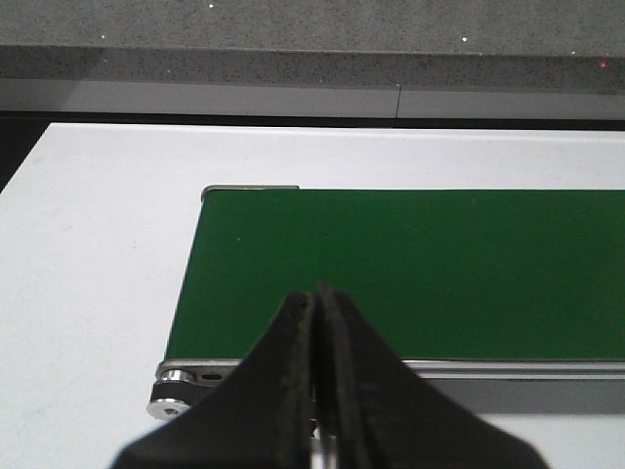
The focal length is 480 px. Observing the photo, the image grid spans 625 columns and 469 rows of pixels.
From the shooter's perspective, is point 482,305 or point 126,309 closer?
point 482,305

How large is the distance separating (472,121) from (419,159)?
98 millimetres

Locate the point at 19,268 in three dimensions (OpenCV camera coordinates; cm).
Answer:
(-25.7, 4.8, 42.1)

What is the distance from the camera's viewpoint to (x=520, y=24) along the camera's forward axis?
21.80 inches

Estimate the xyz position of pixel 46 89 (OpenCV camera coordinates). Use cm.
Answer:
(-31.0, -14.3, 56.1)

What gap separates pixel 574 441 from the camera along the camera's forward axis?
0.318 metres

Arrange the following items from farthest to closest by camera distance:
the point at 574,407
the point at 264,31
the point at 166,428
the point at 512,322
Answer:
1. the point at 264,31
2. the point at 574,407
3. the point at 512,322
4. the point at 166,428

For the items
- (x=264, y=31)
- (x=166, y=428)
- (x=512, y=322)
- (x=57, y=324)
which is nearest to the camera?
(x=166, y=428)

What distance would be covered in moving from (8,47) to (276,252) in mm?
405

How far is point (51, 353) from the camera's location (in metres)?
0.364

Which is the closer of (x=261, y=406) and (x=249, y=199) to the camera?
(x=261, y=406)

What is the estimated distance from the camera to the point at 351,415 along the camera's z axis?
6.7 cm

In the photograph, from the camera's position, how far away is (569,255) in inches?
13.52

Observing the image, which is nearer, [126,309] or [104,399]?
[104,399]

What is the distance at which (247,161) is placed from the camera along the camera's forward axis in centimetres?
53.0

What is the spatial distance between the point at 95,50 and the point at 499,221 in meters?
0.443

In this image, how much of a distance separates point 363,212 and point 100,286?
23.1cm

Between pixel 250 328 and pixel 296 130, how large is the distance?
321mm

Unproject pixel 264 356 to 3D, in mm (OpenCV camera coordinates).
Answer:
(-8, 24, 81)

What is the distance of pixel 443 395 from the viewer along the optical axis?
69 millimetres

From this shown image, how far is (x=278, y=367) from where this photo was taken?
0.252 ft

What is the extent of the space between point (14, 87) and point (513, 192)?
55.2 centimetres

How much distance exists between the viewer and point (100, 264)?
16.70 inches
